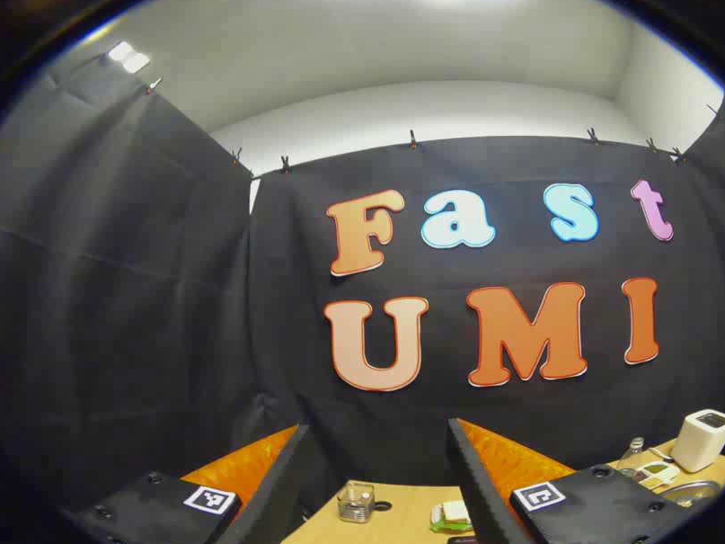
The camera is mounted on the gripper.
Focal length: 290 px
Prompt: Tell me how far into the scene point (535, 114) sits, measured from the camera. Tell me briefly.
Response: 93.4 centimeters, roughly.

Prompt: In this image, which is closer: point (203, 108) or point (315, 313)? Answer in a sentence.
Response: Point (315, 313) is nearer the lens.

Prompt: Judging from the image, how far is point (535, 277) from point (397, 241)? Tell me briefly.
Response: About 42.2 centimeters.

Prompt: the depth at point (535, 277)? Tell me briefly.
Response: Somewhere near 70.3 centimeters.

Prompt: what is distance of point (397, 241) to the camera
Tell me briefly.
Response: Looks like 84.5 centimeters.

Prompt: Estimate depth: point (362, 312). Answer in a sentence.
Response: That's 80.9 centimeters.

Prompt: How far back from the lens is point (254, 457)? Tell me briefly.
Response: 9.2 centimeters, roughly.

